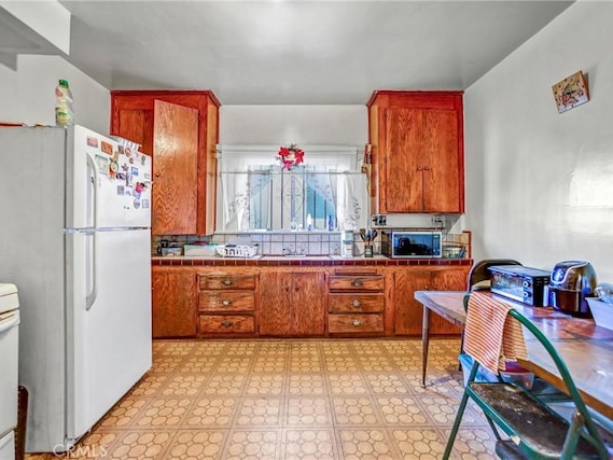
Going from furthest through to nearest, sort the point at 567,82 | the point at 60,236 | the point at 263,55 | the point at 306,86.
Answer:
the point at 306,86
the point at 263,55
the point at 567,82
the point at 60,236

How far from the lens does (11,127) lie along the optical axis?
154 cm

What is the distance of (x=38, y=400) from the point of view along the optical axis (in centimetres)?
153

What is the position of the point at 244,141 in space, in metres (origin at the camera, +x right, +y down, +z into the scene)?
(-0.71, -1.00, 3.50)

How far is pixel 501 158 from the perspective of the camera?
265 centimetres

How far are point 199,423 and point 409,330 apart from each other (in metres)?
2.05

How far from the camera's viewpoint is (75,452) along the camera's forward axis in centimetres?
154

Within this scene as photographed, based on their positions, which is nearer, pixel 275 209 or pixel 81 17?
pixel 81 17

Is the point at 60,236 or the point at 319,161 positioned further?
the point at 319,161

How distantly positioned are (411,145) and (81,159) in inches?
109

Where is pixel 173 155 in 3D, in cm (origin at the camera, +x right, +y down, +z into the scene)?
(-127, -71, 297)

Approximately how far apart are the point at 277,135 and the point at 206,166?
888 millimetres

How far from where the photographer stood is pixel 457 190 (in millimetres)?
3211

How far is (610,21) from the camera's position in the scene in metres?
1.65

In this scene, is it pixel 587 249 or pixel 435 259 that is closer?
pixel 587 249

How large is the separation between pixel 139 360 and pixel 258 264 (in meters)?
1.26

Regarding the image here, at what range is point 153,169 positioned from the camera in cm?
287

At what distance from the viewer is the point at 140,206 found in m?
2.11

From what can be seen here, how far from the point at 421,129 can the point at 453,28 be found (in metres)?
1.09

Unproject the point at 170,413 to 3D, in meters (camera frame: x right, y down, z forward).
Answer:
(-0.82, 1.11, 1.88)

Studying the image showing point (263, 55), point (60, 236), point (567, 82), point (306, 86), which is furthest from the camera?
point (306, 86)

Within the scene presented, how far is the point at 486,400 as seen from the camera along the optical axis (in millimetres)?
1254

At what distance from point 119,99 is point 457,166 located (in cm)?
350
